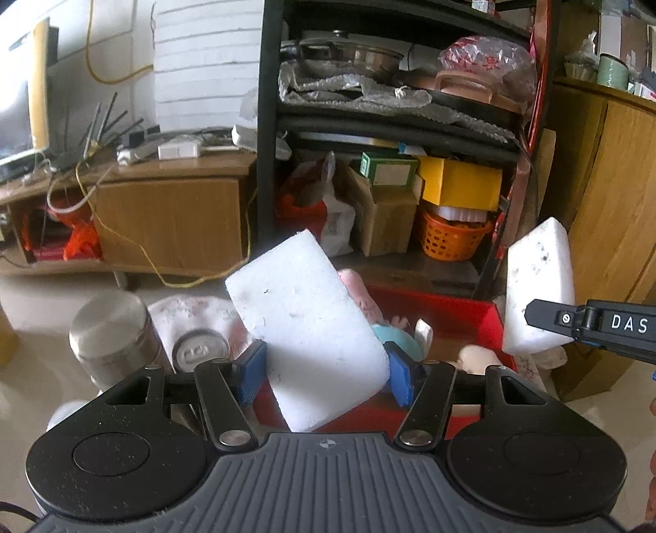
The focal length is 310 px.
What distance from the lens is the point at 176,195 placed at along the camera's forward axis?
567 millimetres

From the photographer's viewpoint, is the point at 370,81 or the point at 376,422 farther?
the point at 370,81

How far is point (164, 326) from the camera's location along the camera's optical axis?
0.371 meters

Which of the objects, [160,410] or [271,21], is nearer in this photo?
[160,410]

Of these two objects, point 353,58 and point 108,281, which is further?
point 108,281

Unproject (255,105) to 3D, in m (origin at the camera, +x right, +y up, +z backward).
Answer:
(-0.130, 0.310, -0.483)

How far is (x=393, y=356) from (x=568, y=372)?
2.514 feet

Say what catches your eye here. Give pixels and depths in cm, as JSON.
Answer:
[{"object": "cream plush", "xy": [477, 356], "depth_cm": 29.1}, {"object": "orange basket", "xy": [454, 238], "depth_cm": 74.4}, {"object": "drink can", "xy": [197, 353], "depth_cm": 22.8}, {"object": "red box", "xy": [443, 311], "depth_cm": 38.1}, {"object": "white sponge block", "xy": [303, 323], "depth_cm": 13.7}, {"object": "black shelf rack", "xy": [393, 123], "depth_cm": 50.0}]

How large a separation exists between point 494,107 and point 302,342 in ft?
1.884

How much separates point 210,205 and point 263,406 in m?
0.455

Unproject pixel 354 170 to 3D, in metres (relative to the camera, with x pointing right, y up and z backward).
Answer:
(0.065, 0.256, -0.703)

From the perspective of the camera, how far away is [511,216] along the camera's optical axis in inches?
22.02

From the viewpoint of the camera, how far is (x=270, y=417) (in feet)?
0.889

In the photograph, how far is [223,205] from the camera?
584 millimetres

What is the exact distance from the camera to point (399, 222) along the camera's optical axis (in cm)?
72.8

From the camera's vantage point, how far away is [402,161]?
675 mm

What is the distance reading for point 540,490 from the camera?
36mm

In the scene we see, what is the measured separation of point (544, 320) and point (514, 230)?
531 millimetres
